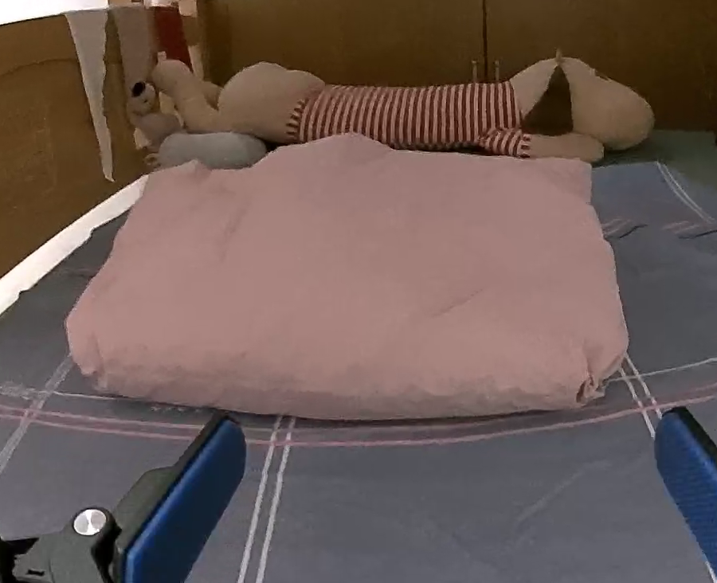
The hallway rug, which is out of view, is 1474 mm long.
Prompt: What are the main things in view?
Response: Folded pink bedding, plush toys, a bedsheet and gripper fingers

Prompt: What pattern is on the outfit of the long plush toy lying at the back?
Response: It has red and white stripes.

Prompt: farther from camera: the pink quilt at <357, 268> or the striped shirt at <429, 117>?
Response: Looks like the striped shirt.

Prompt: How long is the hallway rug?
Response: 1474 mm

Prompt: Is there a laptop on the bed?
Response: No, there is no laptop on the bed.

